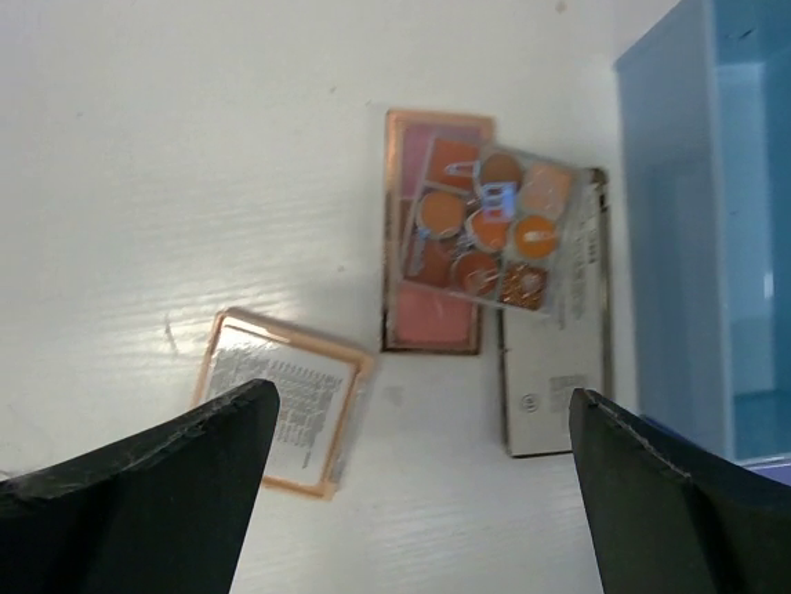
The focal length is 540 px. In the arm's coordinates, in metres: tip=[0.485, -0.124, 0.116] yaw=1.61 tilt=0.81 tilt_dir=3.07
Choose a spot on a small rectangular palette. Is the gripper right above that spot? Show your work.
Small rectangular palette: pixel (492, 210)
Where the gripper would land: (404, 356)
Offset right in the picture: about 0.035 m
Offset up in the picture: about 0.063 m
Picture right, in the arm's axes = (cos(yaw), sin(yaw)) = (cos(1.61), sin(1.61)) = (-0.039, 0.999)
Picture up, in the arm's axes = (-sin(yaw), cos(yaw)) = (-0.999, -0.039)
Move = offset right * picture right + offset up * picture up = 0.035 * (-0.039, 0.999) + 0.063 * (-0.999, -0.039) = (-0.064, 0.033) m
Goal = tip + move = (0.485, -0.124) + (-0.064, 0.033) = (0.421, -0.091) m
Length of the move = sqrt((-0.064)^2 + 0.033^2) = 0.072 m
Lined up (within 0.02 m)? 0.072 >= 0.02, so no
